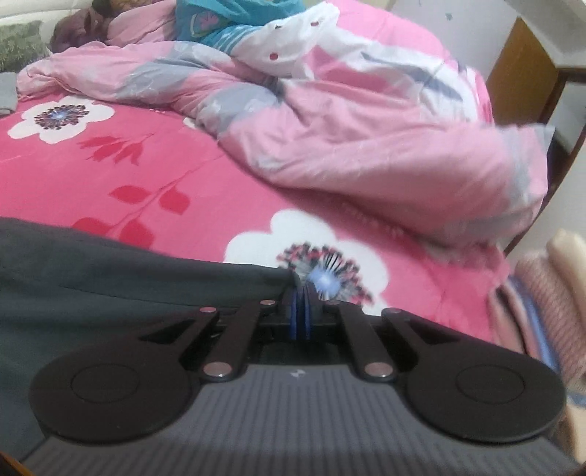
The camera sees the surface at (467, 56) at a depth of 1634 mm.
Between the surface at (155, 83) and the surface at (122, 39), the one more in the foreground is the surface at (155, 83).
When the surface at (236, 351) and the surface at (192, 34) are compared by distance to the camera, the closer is the surface at (236, 351).
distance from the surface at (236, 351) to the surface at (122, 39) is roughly 998 mm
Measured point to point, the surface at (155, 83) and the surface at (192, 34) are 246 mm apart.
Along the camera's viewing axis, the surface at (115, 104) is 484 mm out.
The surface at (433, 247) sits 522 mm from the camera.
